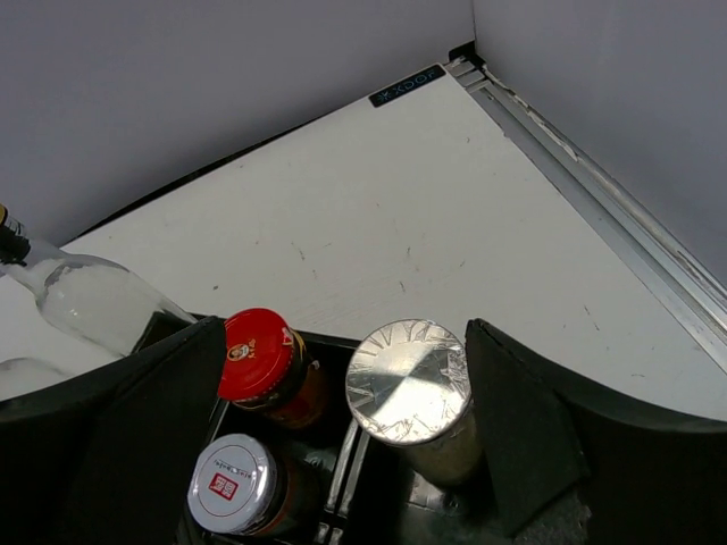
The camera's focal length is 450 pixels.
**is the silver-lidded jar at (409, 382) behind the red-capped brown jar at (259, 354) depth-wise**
No.

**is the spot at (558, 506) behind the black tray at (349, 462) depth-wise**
No.

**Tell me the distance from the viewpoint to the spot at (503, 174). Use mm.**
491

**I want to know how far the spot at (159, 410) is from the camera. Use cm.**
10.0

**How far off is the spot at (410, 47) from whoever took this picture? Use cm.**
63.2

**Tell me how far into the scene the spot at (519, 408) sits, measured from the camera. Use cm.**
9.8

